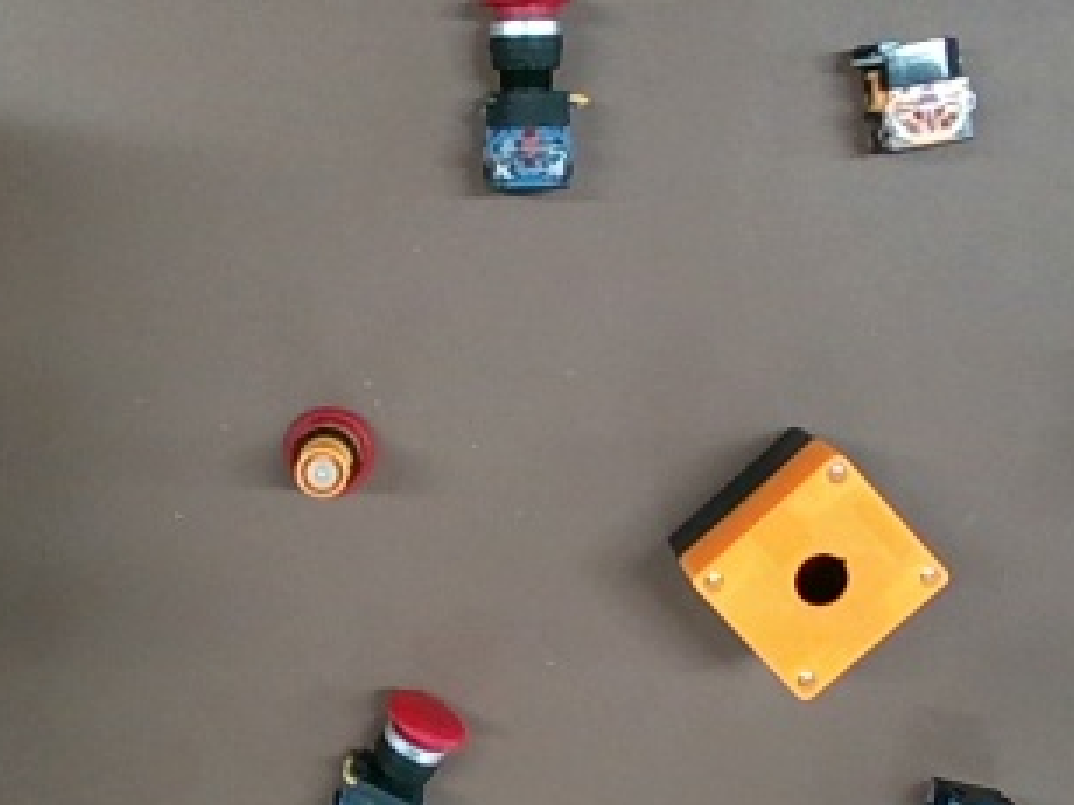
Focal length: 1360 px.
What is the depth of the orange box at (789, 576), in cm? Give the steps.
Actual span: about 7.8 cm
Edge pixels: (731, 629), (880, 496)
Span in the image = sqrt((880 - 731)^2 + (629 - 496)^2) = 200 px
Distance = focal length * actual span / span in the image = 1360 * 7.8 / 200 = 53.0 cm
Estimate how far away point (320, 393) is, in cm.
58.5
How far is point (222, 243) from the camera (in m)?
0.571
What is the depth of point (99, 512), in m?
0.595
